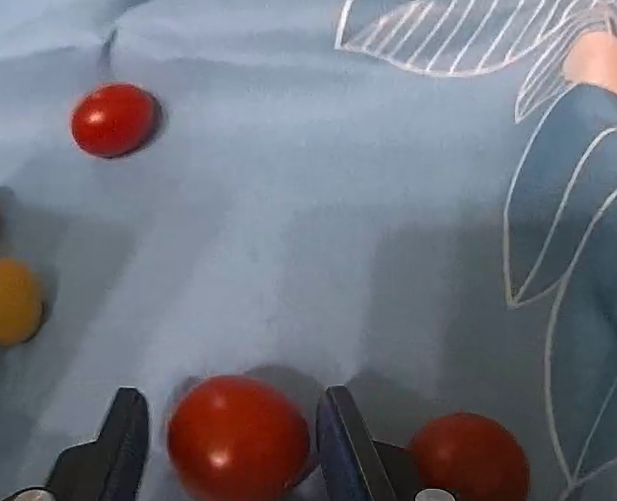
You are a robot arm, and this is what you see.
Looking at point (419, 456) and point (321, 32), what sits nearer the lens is point (419, 456).
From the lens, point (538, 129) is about 152 millimeters away.
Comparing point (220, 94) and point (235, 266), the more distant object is point (220, 94).
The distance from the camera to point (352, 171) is 167 millimeters.
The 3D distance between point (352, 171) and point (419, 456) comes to 92 millimeters.
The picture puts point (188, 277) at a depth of 154 millimeters.
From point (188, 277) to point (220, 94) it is 69 millimeters.
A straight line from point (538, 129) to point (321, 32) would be 78 millimeters long.
